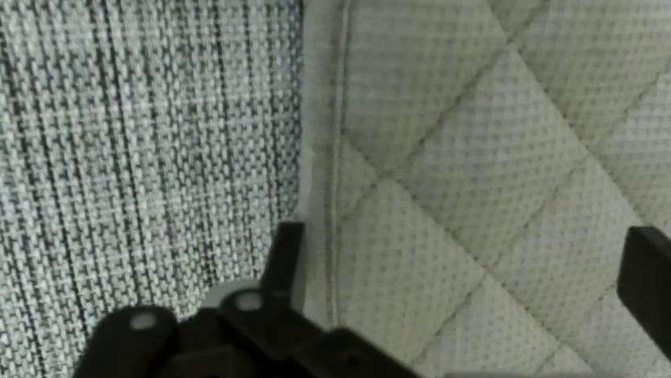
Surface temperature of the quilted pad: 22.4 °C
Please verify whether the lens is less than 110 millimetres from the woven grey placemat at <34, 171>. Write 1 for yes and 0 for no.
0
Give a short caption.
Quilted pad beside woven grey fabric
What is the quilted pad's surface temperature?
The quilted pad's surface temperature is 22.4 °C.
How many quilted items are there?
There is one quilted item.
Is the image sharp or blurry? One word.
Blurry
